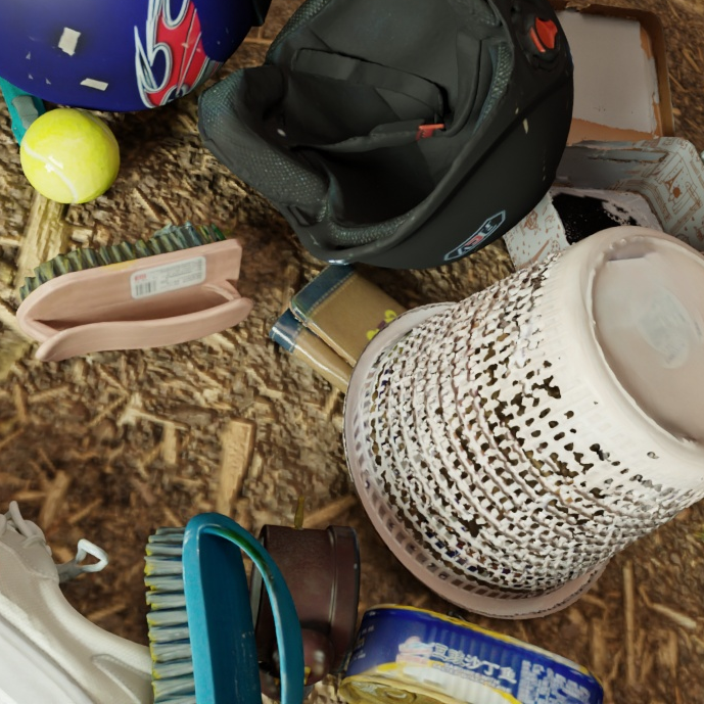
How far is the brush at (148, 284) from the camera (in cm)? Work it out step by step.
Edges: (16, 320), (241, 264)
True size parallel to the image plane ≈ 14.9 cm
Size in pixels = √((241 − 16)² + (320 − 264)²) = 232 px
Focal length ≈ 940 px
Distance from the camera = focal length × true size ÷ size in pixels = 940 × 14.9 ÷ 232 = 60.4 cm
